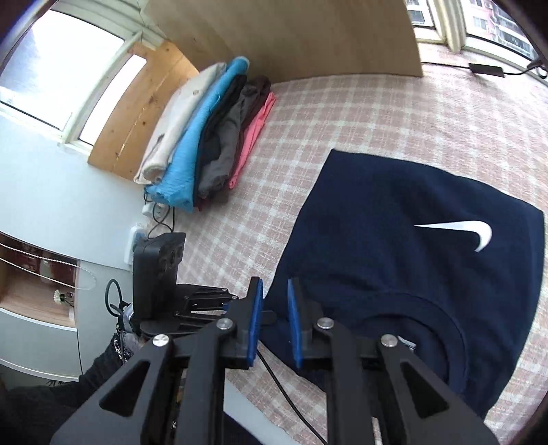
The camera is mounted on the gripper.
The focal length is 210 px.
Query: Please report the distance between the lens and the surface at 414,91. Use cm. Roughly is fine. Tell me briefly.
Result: About 22 cm.
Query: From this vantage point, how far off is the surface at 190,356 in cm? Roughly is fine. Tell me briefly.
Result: Around 6 cm.
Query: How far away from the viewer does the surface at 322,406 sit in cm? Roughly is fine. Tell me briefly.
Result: About 17 cm from the camera.
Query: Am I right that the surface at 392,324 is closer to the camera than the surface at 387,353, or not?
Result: no
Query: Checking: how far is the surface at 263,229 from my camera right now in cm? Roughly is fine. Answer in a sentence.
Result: That's 29 cm.
